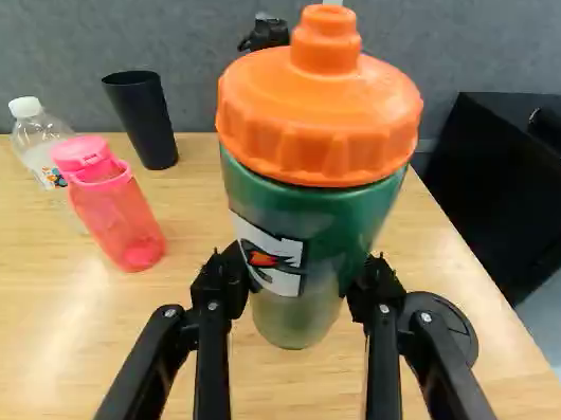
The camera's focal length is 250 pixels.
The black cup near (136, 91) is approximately 7.7 cm in width.
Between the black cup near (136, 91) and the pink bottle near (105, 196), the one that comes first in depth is the pink bottle.
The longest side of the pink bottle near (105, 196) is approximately 17.1 cm.
